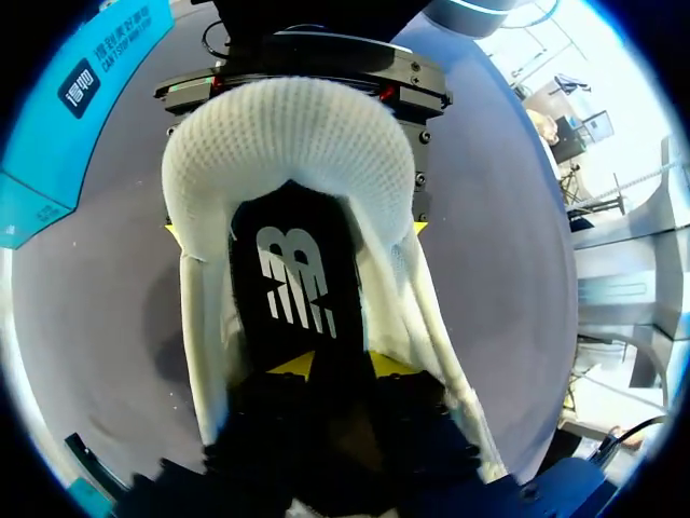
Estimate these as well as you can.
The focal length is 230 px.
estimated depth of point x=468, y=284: 6.4 inches.
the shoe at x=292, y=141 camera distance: 1.8 inches.
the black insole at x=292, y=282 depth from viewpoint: 4.0 inches.
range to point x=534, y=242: 7.7 inches.
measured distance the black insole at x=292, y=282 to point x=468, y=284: 5.5 inches.
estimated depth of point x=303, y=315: 4.1 inches.
